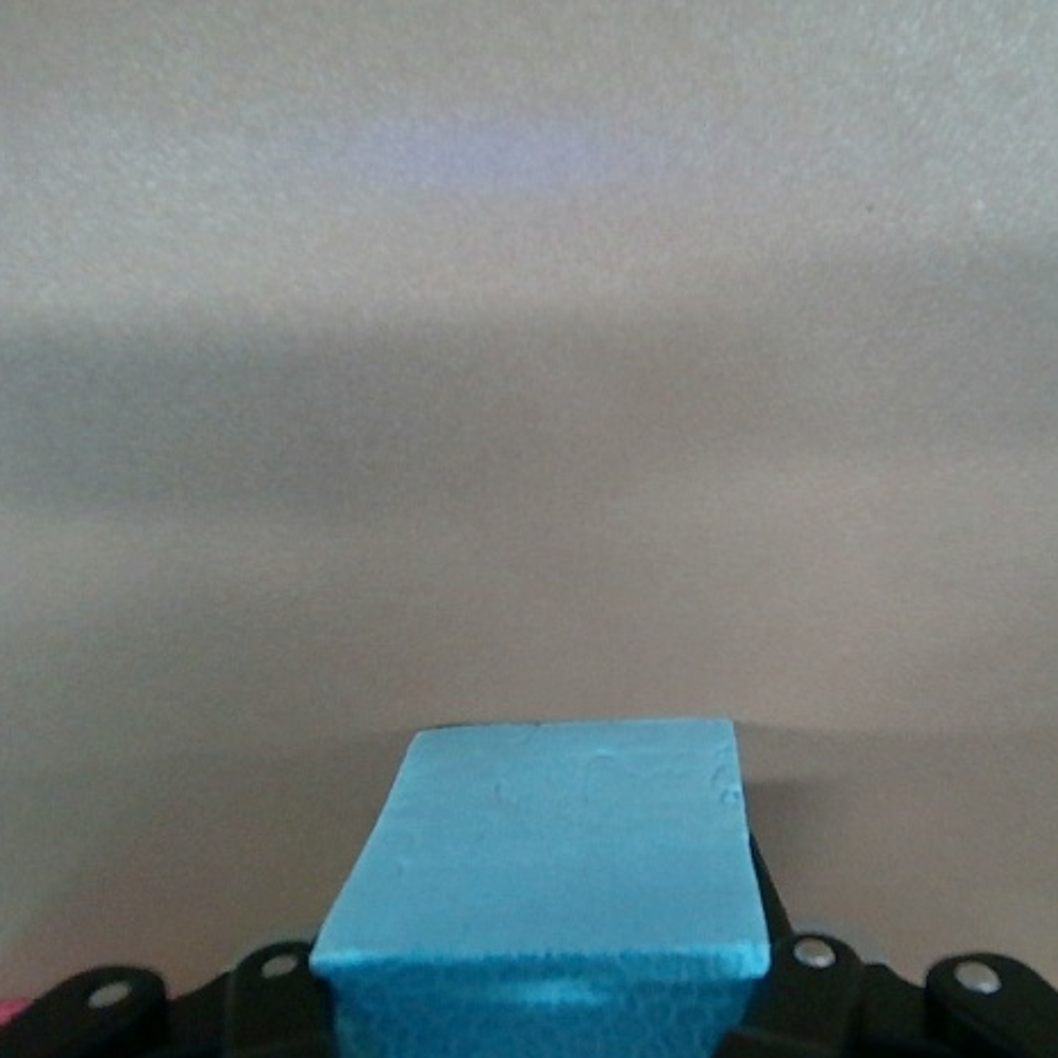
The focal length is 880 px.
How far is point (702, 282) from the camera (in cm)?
13.5
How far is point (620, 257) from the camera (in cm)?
13.5
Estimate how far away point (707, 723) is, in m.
0.16
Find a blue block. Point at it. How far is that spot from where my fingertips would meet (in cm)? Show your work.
Where the fingertips would meet: at (571, 868), depth ≈ 16.4 cm
Blue block: at (546, 925), depth ≈ 11.2 cm
Ahead = object depth - fingertip depth = 11.2 - 16.4 = -5.2 cm
Right of the fingertips ≈ 0.0 cm
Down from the fingertips ≈ -1.1 cm
Total distance = √(ahead² + right² + down²) = √((-5.2)² + 0.0² + (-1.1)²) = 5.3 cm
